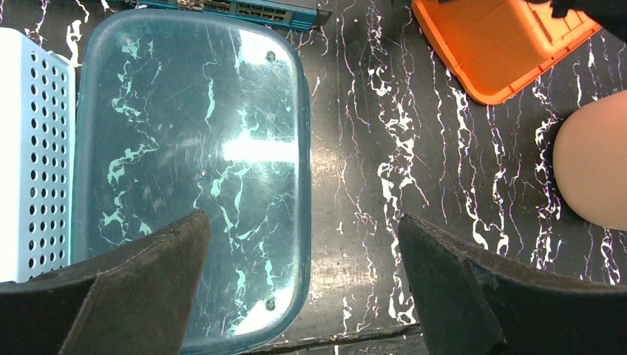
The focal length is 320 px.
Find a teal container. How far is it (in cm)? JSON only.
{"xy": [185, 133], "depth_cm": 36.5}
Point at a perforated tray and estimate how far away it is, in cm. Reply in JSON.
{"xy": [33, 148], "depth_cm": 27.0}
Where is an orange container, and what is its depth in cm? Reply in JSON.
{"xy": [502, 44], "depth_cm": 39.3}
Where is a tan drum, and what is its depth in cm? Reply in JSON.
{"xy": [591, 170], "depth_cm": 45.0}
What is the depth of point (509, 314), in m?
0.068
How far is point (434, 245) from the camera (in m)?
0.107
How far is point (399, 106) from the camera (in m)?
0.445
